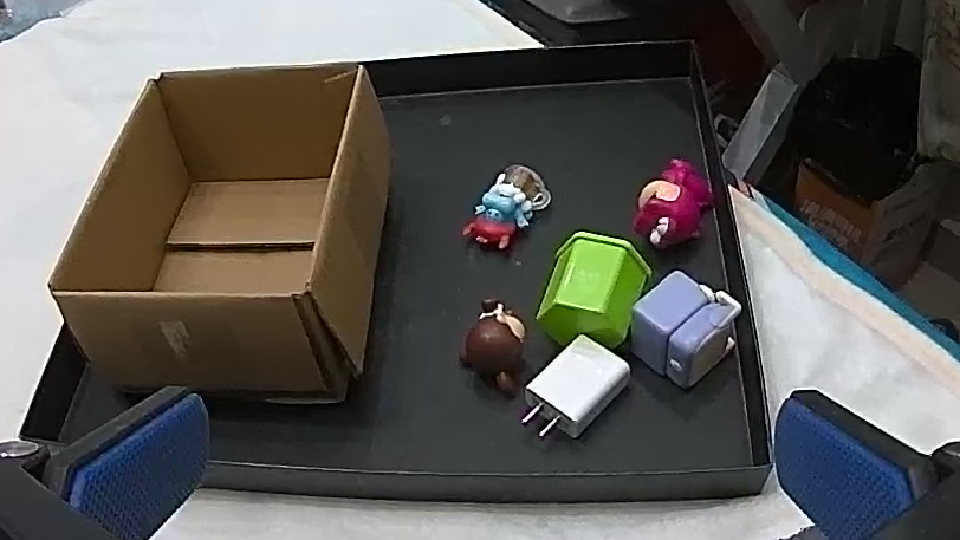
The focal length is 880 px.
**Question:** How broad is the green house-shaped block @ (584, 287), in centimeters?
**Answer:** 4.7 cm

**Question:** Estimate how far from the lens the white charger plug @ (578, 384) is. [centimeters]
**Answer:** 43.8 cm

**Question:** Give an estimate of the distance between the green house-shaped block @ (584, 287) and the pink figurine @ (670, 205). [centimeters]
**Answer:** 8.4 cm

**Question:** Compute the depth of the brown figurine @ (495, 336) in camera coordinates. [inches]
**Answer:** 17.8 in

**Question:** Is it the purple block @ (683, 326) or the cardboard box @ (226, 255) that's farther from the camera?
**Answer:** The cardboard box

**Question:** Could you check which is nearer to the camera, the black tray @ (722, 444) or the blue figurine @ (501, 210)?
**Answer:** The black tray

